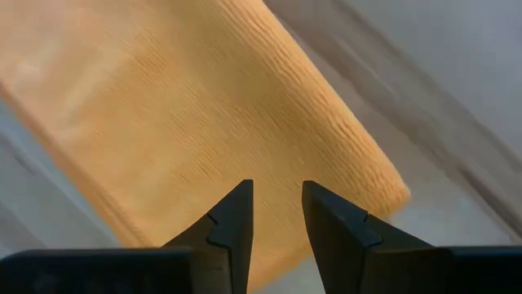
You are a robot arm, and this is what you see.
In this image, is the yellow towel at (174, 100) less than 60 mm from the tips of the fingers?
No
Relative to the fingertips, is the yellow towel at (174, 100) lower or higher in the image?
Higher
